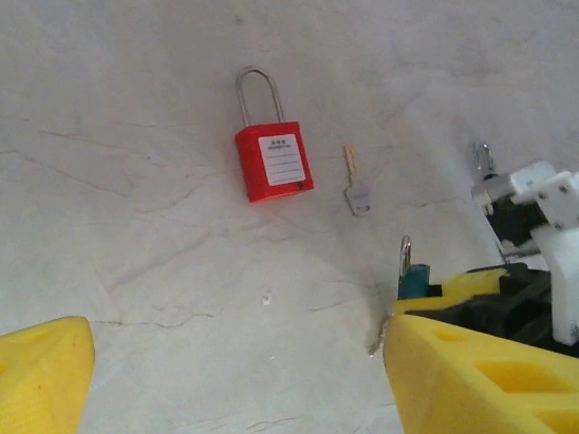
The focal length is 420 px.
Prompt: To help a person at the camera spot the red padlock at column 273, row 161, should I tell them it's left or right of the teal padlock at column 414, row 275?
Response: left

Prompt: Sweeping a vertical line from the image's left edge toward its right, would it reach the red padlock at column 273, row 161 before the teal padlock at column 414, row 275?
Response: yes

